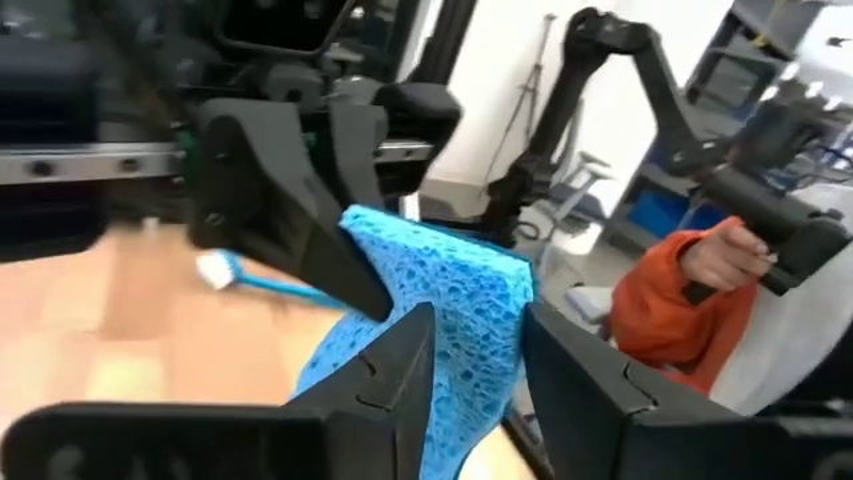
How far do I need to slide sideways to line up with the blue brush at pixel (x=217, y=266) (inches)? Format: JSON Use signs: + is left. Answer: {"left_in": 9.4}
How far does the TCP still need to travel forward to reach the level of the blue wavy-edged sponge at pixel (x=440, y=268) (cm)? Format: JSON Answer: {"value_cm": 1.0}
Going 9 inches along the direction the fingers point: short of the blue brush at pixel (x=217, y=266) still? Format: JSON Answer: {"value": true}
